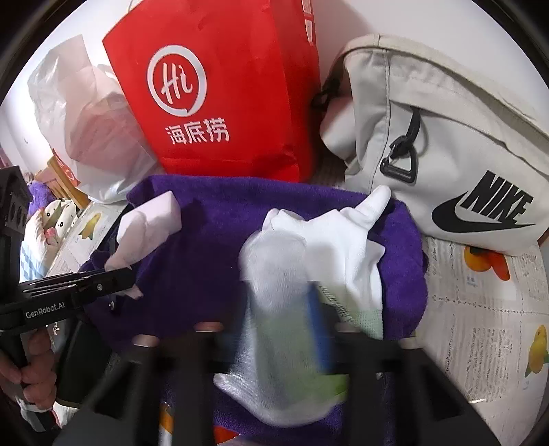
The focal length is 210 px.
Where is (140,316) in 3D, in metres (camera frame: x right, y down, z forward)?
(-0.141, 0.085, 0.170)

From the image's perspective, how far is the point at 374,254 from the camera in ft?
0.466

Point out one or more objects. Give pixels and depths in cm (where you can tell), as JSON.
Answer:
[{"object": "towel", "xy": [206, 261], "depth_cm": 20.3}, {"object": "beige Nike bag", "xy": [446, 144], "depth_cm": 11.6}, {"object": "clear mesh bag", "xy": [275, 302]}, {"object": "white glove", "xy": [336, 240], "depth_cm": 13.9}, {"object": "green packet", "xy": [357, 312], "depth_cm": 12.1}]

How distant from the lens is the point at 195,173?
259mm

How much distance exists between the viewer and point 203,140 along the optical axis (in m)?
0.209

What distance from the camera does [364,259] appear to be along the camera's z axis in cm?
13.0

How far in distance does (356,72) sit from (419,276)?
169mm

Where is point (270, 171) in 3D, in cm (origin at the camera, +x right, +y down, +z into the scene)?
(-0.9, -6.5, 21.5)

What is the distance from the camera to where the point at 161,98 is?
173mm

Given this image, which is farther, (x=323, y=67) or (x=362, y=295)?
(x=323, y=67)

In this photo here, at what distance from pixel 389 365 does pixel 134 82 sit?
1.087 ft

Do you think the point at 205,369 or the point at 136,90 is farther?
the point at 136,90

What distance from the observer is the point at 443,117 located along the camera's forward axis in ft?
0.350

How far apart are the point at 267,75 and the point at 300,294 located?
0.539 ft

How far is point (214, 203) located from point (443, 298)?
0.270 meters

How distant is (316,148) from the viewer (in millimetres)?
233

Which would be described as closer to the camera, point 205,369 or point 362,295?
point 205,369

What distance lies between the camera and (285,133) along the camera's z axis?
177mm
